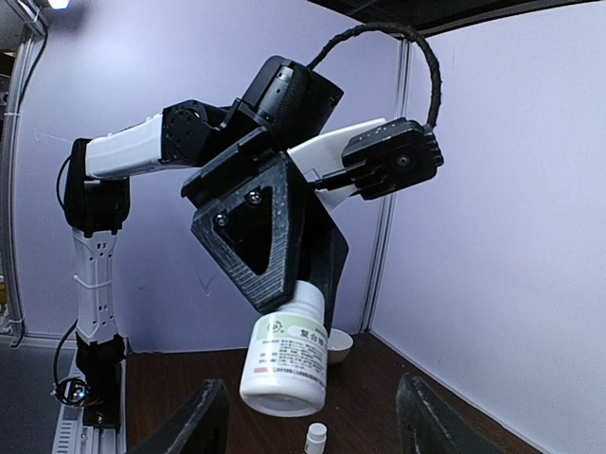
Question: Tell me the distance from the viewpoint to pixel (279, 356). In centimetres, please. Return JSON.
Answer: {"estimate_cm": 10.0}

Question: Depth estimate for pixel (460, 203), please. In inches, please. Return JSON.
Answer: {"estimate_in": 29.0}

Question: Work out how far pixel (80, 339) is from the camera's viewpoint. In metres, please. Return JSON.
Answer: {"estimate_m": 0.428}

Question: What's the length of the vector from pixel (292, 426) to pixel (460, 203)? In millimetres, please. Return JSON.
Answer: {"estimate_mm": 631}

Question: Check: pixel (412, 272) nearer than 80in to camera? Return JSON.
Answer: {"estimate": true}

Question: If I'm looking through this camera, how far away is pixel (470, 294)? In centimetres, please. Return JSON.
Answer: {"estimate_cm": 68.9}

